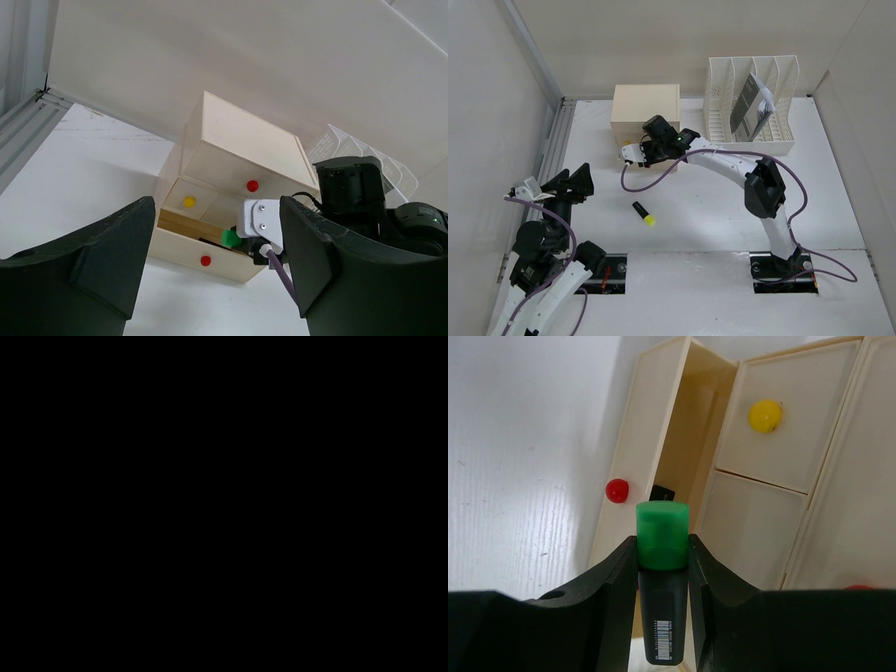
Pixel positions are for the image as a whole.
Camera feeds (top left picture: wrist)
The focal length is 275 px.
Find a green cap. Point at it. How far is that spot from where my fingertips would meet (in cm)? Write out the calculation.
Where the fingertips would meet: pixel (215, 201), depth: about 14.9 cm
Green cap: pixel (229, 237), depth: about 42.8 cm
Forward = object depth - fingertip depth = 42.8 - 14.9 = 27.9 cm
Right of the fingertips: about 1.1 cm
Down from the fingertips: about 8.6 cm
Total distance = sqrt(forward^2 + right^2 + down^2) = sqrt(27.9^2 + 1.1^2 + 8.6^2) = 29.2 cm
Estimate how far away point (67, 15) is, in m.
0.59
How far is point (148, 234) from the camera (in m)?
0.14
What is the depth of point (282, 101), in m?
0.74
